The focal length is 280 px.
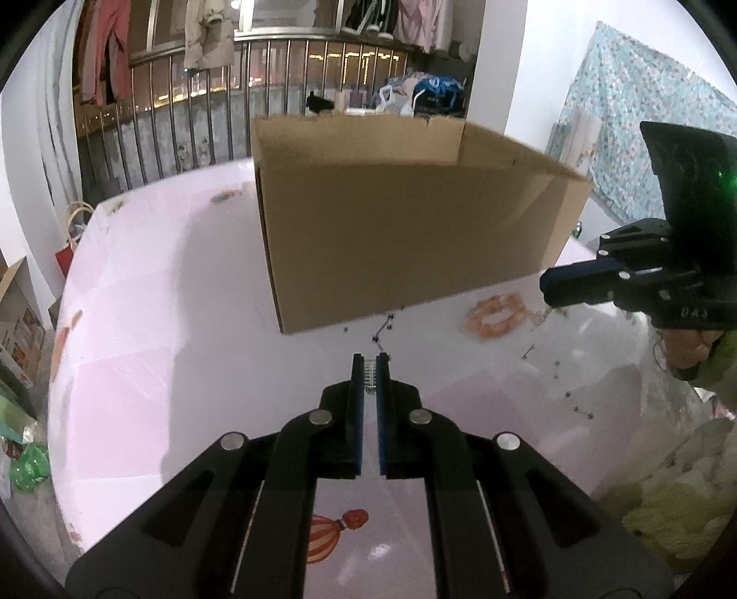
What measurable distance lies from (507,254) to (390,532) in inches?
8.63

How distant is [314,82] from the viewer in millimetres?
1732

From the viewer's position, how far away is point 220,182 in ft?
1.241

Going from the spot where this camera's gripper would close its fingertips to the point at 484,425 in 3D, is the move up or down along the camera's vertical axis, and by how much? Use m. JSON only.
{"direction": "down", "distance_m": 0.044}

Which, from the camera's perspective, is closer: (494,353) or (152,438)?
(152,438)

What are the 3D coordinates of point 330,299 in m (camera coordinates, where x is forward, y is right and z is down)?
(0.178, -0.025, 0.003)

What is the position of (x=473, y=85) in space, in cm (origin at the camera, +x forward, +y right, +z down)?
(112.8, 55.0, -111.2)

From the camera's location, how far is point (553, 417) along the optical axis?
5.91 inches

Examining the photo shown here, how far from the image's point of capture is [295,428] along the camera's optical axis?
0.243 ft

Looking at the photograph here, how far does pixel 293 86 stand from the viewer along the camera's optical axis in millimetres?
1695

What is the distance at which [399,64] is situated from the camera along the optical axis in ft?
6.113

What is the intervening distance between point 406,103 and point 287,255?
1.394m

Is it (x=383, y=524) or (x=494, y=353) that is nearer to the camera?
(x=383, y=524)

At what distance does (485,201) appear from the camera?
165 mm

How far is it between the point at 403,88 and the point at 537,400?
1.878 meters

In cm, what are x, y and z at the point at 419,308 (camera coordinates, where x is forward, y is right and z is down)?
(21.6, 3.8, 1.0)

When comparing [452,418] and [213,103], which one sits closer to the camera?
[452,418]

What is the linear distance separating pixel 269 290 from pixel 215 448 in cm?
16.4

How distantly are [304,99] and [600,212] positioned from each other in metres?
2.232

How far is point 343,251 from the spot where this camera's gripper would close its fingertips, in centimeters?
6.5

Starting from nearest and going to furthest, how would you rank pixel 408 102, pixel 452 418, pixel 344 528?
1. pixel 344 528
2. pixel 452 418
3. pixel 408 102

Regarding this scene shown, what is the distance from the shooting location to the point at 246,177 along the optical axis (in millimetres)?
396

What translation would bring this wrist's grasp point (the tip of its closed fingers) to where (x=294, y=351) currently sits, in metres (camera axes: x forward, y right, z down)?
(0.045, -0.049, 0.002)

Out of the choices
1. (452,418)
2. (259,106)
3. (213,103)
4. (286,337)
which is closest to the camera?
(452,418)

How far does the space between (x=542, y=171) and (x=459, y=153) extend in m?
0.147

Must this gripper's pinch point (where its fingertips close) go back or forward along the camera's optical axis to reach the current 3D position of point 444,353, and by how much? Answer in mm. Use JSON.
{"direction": "forward", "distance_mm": 55}

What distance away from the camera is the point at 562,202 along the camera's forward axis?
0.657ft
